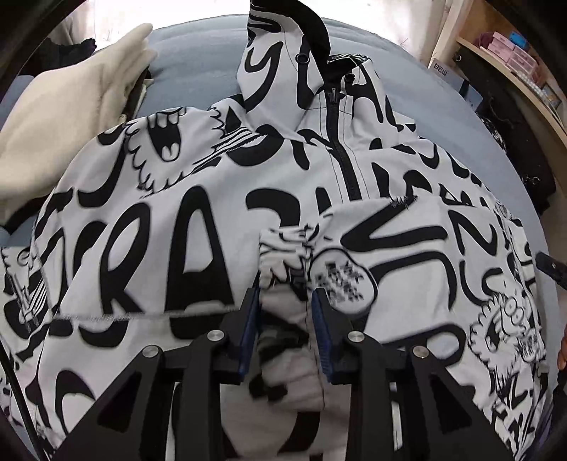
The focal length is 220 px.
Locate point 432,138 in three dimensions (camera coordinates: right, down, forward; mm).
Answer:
(205, -139, 220)

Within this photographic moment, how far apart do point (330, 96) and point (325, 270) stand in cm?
16.4

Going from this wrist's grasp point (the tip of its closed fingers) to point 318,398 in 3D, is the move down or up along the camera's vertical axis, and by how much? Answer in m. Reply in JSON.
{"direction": "down", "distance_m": 0.043}

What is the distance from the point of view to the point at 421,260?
0.467 ft

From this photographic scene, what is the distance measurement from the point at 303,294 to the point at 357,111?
184mm

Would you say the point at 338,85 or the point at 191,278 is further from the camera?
the point at 338,85

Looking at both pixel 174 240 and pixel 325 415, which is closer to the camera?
pixel 325 415

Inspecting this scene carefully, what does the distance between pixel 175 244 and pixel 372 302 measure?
0.126 metres

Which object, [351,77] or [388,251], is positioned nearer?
[388,251]

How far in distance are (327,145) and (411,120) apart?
13.7 centimetres

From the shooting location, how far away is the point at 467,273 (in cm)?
14.5

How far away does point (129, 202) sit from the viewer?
0.121 meters

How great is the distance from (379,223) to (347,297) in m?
0.063

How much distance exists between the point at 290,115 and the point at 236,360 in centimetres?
18.0

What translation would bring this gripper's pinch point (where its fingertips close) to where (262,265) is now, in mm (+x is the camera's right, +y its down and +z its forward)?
(-10, -21, -12)

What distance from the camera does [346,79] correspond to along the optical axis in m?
0.186

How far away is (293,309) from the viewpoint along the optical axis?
0.353 feet

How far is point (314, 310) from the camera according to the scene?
0.102 metres

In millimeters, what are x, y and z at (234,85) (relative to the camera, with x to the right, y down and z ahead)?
(-56, -185, 210)

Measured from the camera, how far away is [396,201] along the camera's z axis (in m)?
0.159

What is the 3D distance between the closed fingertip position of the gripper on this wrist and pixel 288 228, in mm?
43

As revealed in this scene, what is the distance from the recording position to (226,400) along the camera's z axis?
0.089 meters

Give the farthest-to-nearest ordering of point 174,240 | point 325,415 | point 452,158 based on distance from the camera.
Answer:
point 452,158 → point 174,240 → point 325,415

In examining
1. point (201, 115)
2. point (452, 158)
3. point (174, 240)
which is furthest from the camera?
point (452, 158)

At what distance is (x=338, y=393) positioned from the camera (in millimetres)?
88

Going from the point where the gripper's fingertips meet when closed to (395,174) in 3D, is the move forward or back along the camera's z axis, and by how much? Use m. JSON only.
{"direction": "forward", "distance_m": 0.039}

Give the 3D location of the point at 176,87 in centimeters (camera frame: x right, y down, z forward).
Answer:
(-13.6, -19.8, 20.6)
